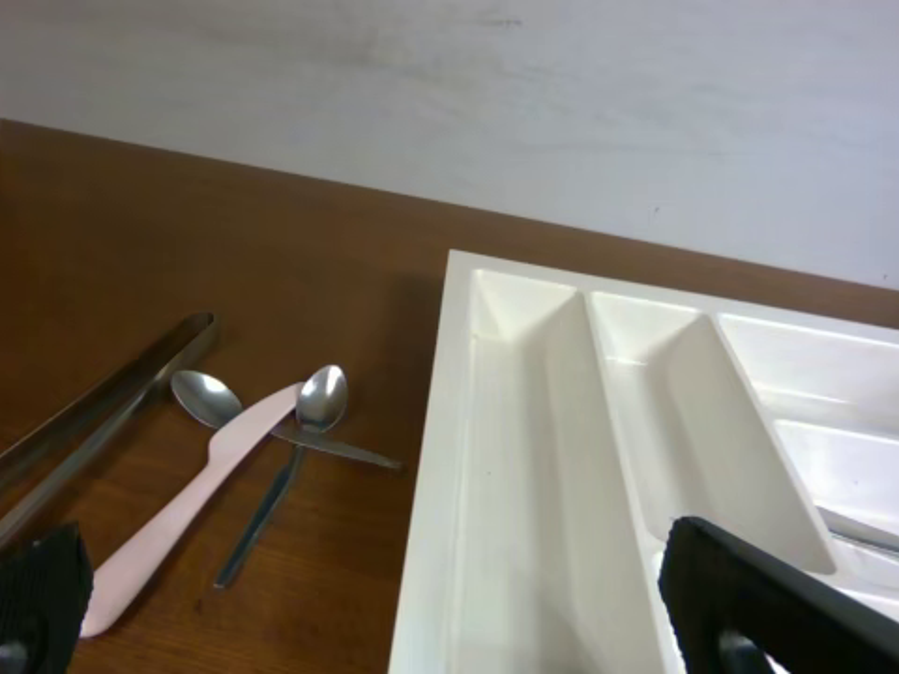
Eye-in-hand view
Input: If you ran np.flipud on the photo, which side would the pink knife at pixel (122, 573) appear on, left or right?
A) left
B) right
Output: A
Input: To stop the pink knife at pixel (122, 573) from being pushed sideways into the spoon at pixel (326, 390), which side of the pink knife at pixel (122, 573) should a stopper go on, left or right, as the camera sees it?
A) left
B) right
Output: B
